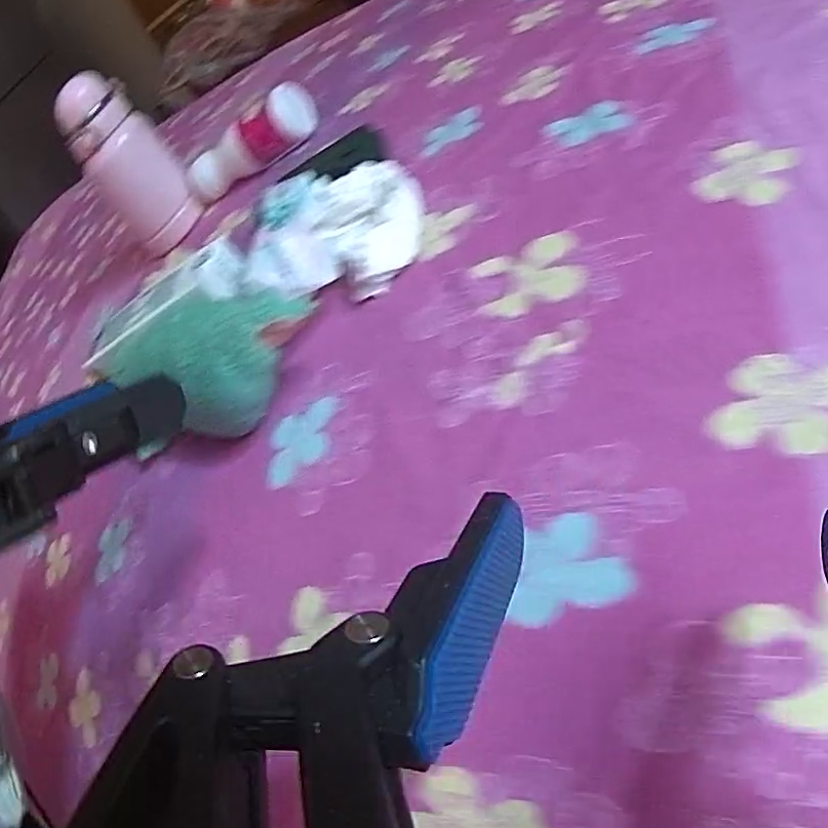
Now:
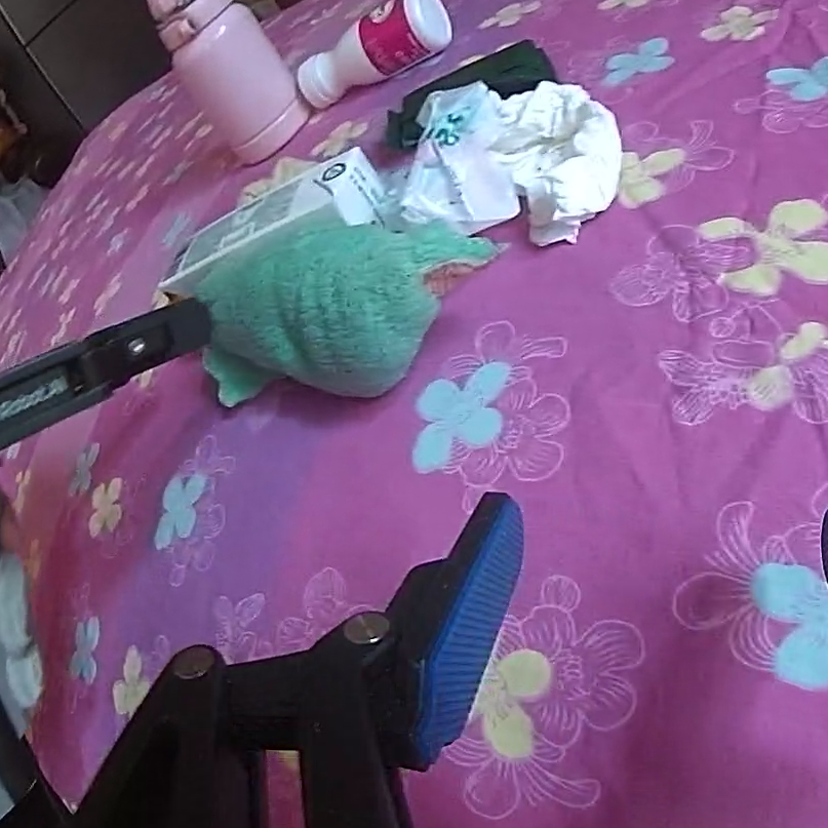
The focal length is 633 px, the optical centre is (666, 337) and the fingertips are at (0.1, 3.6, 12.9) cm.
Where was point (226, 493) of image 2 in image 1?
[145, 529]
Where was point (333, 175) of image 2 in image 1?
[204, 261]
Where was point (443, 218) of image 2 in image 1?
[275, 286]
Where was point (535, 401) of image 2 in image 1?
[350, 423]
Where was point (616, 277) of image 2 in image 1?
[409, 319]
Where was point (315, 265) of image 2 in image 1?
[185, 333]
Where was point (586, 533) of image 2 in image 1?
[378, 518]
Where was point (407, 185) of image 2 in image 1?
[251, 264]
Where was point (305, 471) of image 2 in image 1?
[197, 503]
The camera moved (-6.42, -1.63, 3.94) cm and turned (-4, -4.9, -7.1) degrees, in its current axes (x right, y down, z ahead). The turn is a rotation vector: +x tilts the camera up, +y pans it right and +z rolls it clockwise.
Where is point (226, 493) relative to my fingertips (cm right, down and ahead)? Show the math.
Match in image 1: (145, 529)
Lens distortion: too large to triangulate
Estimated depth ≈ 20.3 cm
Right of the camera ≈ -17.7 cm
Down from the camera ≈ 6.2 cm
From the fingertips = (right, down, depth) - fingertips = (-17.7, 6.2, 20.3) - (0.1, 3.6, 12.9) = (-17.8, 2.6, 7.4) cm
If I closed now, would that point be between the fingertips? no
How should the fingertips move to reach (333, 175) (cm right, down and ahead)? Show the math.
Match in image 1: (204, 261)
Lens distortion: too large to triangulate
Estimated depth ≈ 21.1 cm
Right of the camera ≈ -12.6 cm
Down from the camera ≈ -6.1 cm
From the fingertips = (right, down, depth) - fingertips = (-12.6, -6.1, 21.1) - (0.1, 3.6, 12.9) = (-12.7, -9.7, 8.2) cm
If I closed now, would that point be between the fingertips? no
